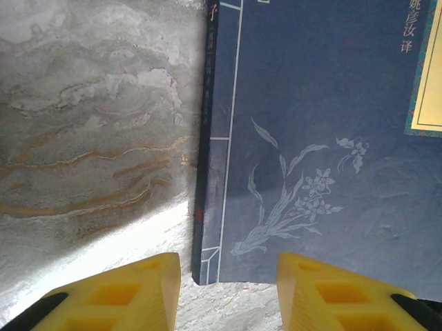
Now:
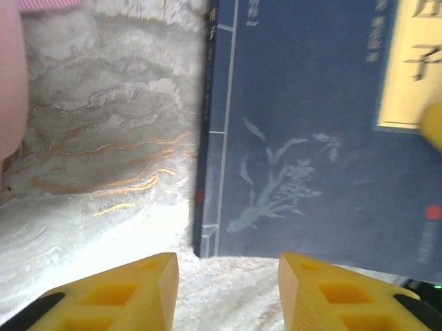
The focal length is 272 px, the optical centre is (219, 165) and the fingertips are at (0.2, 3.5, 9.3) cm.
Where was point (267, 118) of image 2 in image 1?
[280, 120]
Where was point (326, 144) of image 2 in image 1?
[350, 151]
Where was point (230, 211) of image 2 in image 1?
[235, 230]
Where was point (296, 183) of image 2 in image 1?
[314, 198]
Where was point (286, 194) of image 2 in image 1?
[301, 210]
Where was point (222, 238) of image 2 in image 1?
[224, 262]
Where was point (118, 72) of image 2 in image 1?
[97, 61]
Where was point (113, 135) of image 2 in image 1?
[93, 141]
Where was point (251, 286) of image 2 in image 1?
[258, 307]
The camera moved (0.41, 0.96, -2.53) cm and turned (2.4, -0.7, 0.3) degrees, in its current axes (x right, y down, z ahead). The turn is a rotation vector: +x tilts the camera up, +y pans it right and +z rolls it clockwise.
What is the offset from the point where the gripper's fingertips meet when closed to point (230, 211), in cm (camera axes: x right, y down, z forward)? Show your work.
Match in image 1: (235, 230)
Lens distortion: small
Without the rotation = (235, 230) rotated by (-2.4, 0.7, -0.3) degrees = (239, 242)
Shift in y = 242 - 211 = 31 px
Pixels from centre = 242 - 165 = 77 px
Depth = (focal length · move down - pixels from centre · move ahead) / shift = (272 · 0.96 - 77 · (-2.53)) / 31 = (261.12 - (-194.81)) / 31 = 455.93 / 31 = 14.7 cm
Right of the camera = (x - centre x) · depth / focal length = (230 - 219) · 14.7 / 272 = 0.6 cm
Down from the camera = (y - centre y) · depth / focal length = (211 - 165) · 14.7 / 272 = 2.5 cm
From the fingertips = (right, down, depth) - fingertips = (0.6, 2.5, 14.7) - (0.2, 3.5, 9.3) = (0.4, -1.0, 5.4) cm
Between the fingers? no
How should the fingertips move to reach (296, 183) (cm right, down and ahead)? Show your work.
Match in image 1: (314, 198)
Lens distortion: small
Without the rotation = (314, 198) rotated by (-2.4, 0.7, -0.3) degrees = (319, 209)
Shift in y = 209 - 183 = 26 px
Pixels from centre = 209 - 165 = 44 px
Depth = (focal length · move down - pixels from centre · move ahead) / shift = (272 · 0.96 - 44 · (-2.53)) / 26 = (261.12 - (-111.32)) / 26 = 372.44 / 26 = 14.3 cm
Right of the camera = (x - centre x) · depth / focal length = (296 - 219) · 14.3 / 272 = 4.0 cm
Down from the camera = (y - centre y) · depth / focal length = (183 - 165) · 14.3 / 272 = 0.9 cm
From the fingertips = (right, down, depth) - fingertips = (4.0, 0.9, 14.3) - (0.2, 3.5, 9.3) = (3.8, -2.6, 5.0) cm
Between the fingers? no
